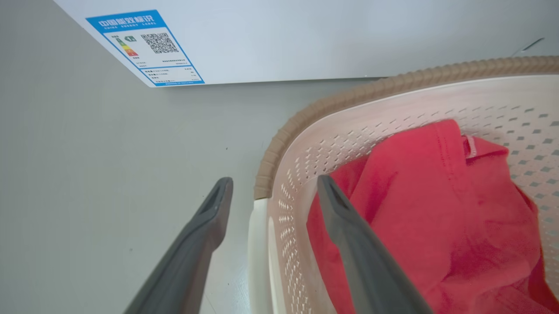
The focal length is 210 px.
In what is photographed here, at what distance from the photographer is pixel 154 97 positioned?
31.4 cm

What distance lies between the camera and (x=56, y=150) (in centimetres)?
31.4

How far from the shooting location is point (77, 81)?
1.069 ft

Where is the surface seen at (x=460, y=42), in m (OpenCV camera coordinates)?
(0.202, -0.138, 0.230)

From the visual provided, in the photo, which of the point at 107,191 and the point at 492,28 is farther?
the point at 107,191

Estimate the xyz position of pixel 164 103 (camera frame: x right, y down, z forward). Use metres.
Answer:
(-0.173, -0.092, 0.312)

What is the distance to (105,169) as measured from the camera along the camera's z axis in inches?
12.08

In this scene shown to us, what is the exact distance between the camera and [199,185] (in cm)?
29.1

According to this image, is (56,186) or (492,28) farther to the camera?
(56,186)

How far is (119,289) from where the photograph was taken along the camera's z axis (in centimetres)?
27.2

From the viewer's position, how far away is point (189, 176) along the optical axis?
0.295 meters

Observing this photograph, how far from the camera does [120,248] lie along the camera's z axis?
286 mm

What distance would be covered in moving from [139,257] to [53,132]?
24.9 cm

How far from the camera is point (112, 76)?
325 millimetres

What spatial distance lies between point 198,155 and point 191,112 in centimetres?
6.5

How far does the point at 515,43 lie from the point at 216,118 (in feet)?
1.238

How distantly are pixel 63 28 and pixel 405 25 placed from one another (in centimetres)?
51.1

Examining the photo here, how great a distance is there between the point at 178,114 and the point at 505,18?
0.403 m

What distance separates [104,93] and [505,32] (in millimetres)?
533

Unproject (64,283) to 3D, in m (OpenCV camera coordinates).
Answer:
(-0.304, 0.166, 0.278)
